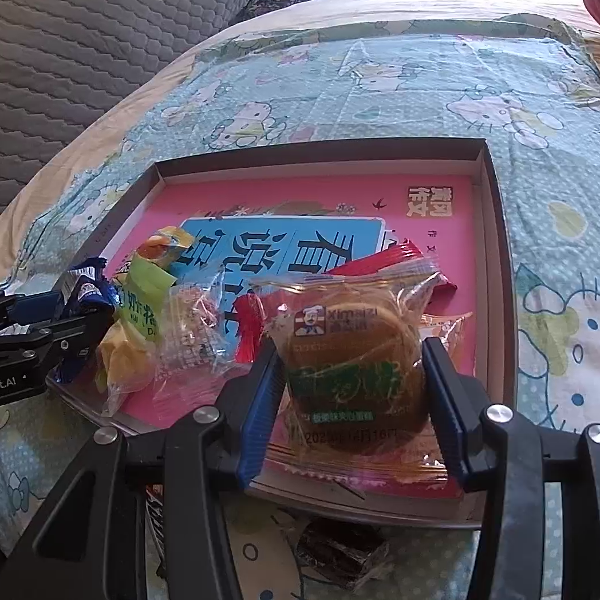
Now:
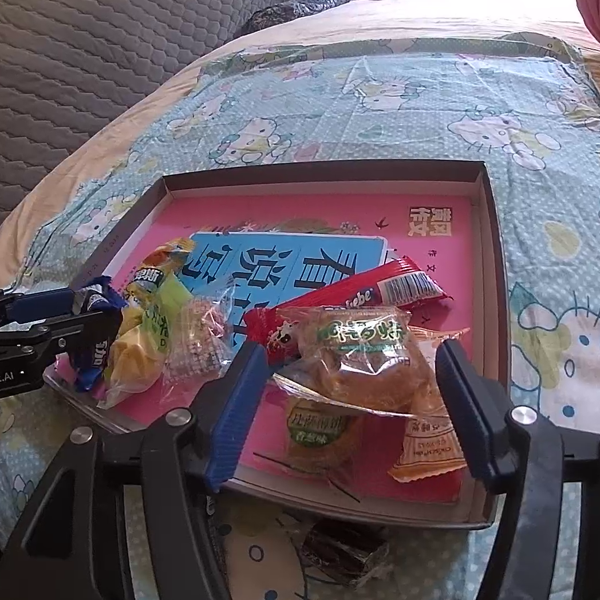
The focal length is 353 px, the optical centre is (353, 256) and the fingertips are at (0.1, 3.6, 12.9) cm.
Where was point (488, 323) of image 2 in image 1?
[491, 307]
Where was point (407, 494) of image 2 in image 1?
[412, 492]
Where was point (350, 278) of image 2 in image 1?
[347, 261]
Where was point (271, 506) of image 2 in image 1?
[269, 504]
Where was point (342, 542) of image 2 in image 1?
[339, 542]
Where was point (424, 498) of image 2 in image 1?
[429, 496]
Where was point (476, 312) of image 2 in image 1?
[479, 295]
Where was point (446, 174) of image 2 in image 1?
[446, 153]
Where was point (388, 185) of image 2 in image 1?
[386, 164]
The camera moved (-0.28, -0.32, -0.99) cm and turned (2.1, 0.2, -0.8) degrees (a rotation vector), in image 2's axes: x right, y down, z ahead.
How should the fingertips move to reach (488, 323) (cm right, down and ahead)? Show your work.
In image 1: (491, 307)
Lens distortion: small
With the camera's turn undone = (491, 307) rotated by (-2.1, -0.2, 0.8) degrees = (490, 322)
Shift in x = 490 − 488 = 2 px, too small to triangulate
Depth ≈ 16.6 cm
Right of the camera ≈ 6.8 cm
Down from the camera ≈ 3.3 cm
Offset = (right, down, depth) − fingertips = (6.8, 3.3, 16.6) − (0.1, 3.6, 12.9) = (6.7, -0.3, 3.7) cm
Between the fingers? no
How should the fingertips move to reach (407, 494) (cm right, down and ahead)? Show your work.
In image 1: (412, 492)
Lens distortion: too large to triangulate
Depth ≈ 11.6 cm
Right of the camera ≈ 2.2 cm
Down from the camera ≈ 9.5 cm
Offset = (right, down, depth) − fingertips = (2.2, 9.5, 11.6) − (0.1, 3.6, 12.9) = (2.1, 5.9, -1.3) cm
Between the fingers? no
